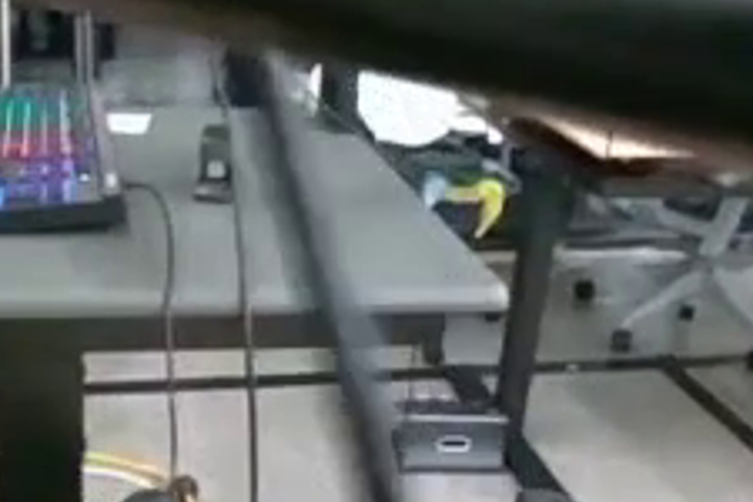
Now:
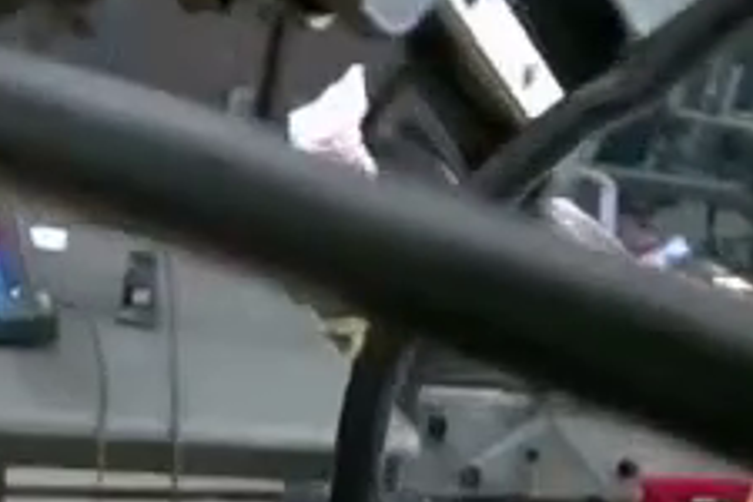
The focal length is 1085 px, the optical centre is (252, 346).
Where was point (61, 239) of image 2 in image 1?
[143, 123]
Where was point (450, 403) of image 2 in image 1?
[597, 265]
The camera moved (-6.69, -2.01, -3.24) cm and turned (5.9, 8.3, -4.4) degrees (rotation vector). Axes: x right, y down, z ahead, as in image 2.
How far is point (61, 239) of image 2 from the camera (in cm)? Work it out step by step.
Same point in image 1: (143, 123)
Lens distortion: small
Corrected for the turn = (143, 123) rotated by (-5.9, -8.3, 4.4) degrees = (-3, 220)
Shift in x = -3 - 61 = -64 px
Pixels from centre = -3 - 252 = -255 px
Depth = (focal length * move right - pixels from centre * move ahead) / shift = (1085 * (-6.69) - (-255) * (-3.24)) / (-64) = (-7258.65 - 826.2) / (-64) = -8084.85 / (-64) = 126.3 cm
